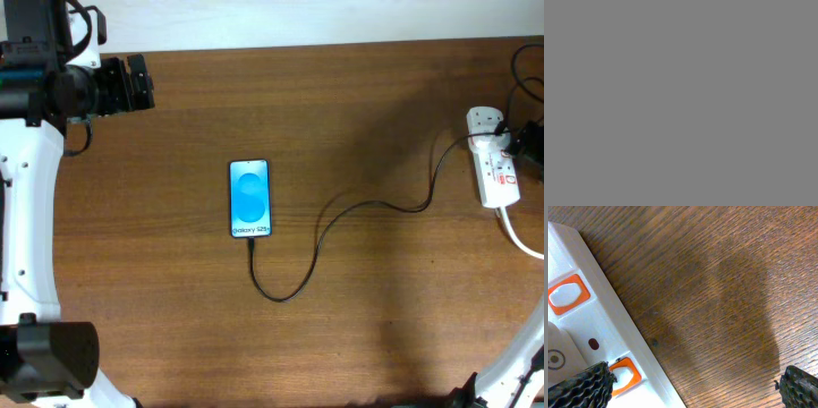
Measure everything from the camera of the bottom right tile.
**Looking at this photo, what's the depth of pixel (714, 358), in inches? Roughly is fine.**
Pixel (714, 358) is at a depth of 4 inches.

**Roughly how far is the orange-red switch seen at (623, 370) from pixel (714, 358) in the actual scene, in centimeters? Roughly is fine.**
The Euclidean distance from the orange-red switch seen at (623, 370) to pixel (714, 358) measures 5 centimeters.

